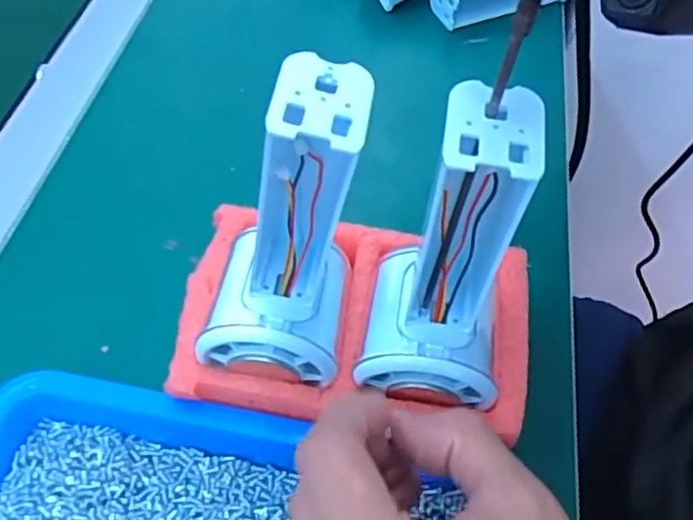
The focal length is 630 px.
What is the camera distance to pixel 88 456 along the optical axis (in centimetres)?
26.2

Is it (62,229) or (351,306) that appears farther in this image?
(62,229)

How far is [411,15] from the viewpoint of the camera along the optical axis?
1.516 ft

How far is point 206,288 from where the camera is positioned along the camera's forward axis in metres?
0.275

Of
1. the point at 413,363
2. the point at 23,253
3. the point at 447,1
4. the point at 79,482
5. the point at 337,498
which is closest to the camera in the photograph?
the point at 337,498

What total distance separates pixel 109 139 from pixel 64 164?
31 millimetres

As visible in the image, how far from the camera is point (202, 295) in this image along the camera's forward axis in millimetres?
272

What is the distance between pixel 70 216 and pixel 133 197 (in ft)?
0.131

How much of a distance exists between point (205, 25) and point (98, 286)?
0.193 metres

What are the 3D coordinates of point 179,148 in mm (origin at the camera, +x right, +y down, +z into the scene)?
(-110, -74, 419)

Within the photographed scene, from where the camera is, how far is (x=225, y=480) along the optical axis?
263 mm

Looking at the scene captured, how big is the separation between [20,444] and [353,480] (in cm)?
17.5

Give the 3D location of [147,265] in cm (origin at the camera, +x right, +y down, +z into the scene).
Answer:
(-13.0, 0.4, 41.6)

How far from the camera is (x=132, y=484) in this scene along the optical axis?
26.1 cm

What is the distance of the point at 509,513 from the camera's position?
16.7 centimetres

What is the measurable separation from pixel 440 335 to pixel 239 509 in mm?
109

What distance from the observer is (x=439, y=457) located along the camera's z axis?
0.189 metres

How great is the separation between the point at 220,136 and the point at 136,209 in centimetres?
7.4

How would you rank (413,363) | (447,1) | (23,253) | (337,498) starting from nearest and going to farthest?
(337,498)
(413,363)
(23,253)
(447,1)

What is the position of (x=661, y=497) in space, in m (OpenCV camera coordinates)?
(0.158, 0.119, 0.318)

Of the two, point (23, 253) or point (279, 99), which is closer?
point (279, 99)

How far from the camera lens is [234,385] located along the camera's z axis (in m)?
0.251

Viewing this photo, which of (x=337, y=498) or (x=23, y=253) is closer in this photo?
(x=337, y=498)
